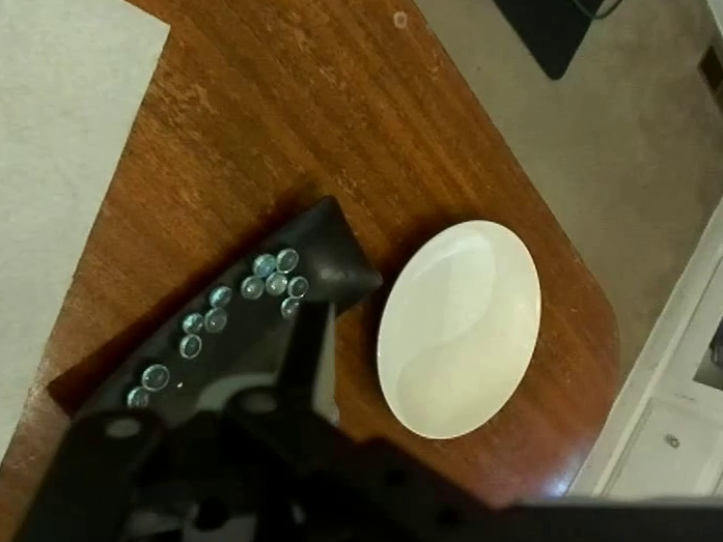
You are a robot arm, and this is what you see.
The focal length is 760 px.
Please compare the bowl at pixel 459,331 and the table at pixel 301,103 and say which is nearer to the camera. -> table
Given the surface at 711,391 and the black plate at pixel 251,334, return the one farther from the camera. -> surface at 711,391
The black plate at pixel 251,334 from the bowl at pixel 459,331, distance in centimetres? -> 24.3
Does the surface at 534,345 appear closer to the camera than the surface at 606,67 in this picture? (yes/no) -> Yes
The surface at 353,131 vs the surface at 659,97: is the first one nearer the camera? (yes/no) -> Yes
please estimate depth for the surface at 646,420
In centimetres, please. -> 236.3
